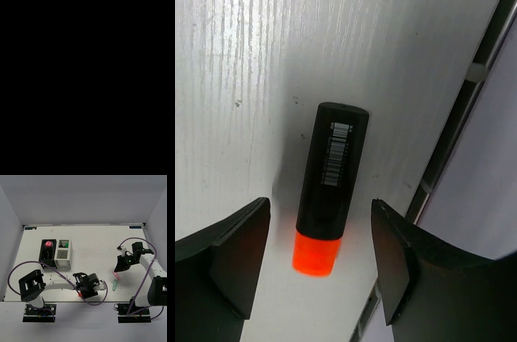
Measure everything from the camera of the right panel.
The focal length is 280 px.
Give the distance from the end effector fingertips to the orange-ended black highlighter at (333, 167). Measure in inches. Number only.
1.0

